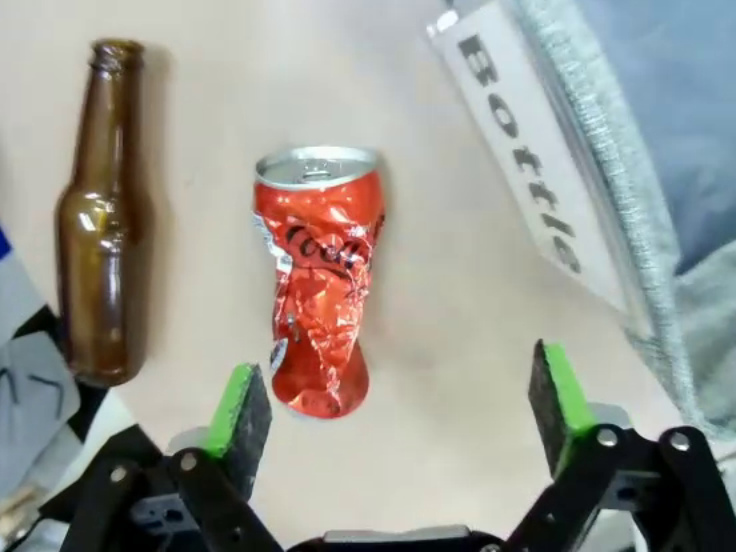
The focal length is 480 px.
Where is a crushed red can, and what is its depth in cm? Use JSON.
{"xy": [316, 195], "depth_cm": 17.7}
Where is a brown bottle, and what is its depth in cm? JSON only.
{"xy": [100, 224], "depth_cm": 21.6}
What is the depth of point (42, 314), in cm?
96.0
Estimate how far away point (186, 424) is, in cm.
32.1
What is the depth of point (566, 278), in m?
0.207
